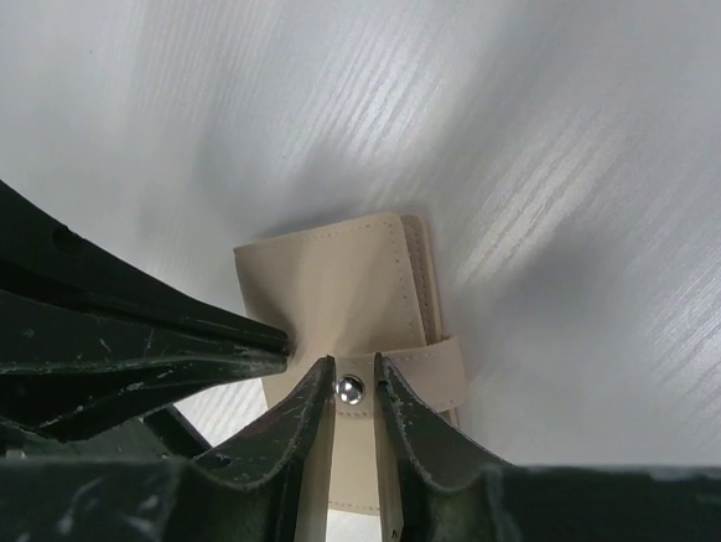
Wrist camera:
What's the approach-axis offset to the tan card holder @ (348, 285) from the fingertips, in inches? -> Looks like 1.1 in.
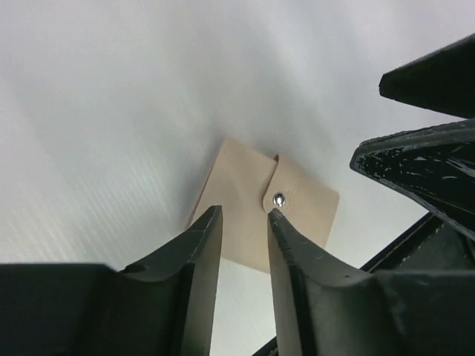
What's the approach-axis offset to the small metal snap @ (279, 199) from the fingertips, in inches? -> Looks like 1.6 in.
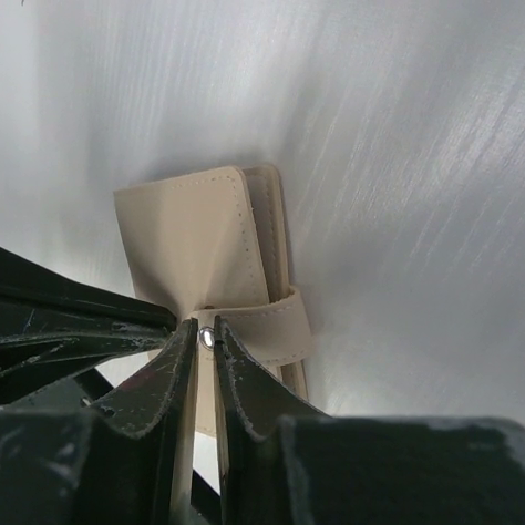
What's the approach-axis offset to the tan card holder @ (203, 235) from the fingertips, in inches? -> Looks like 1.1 in.
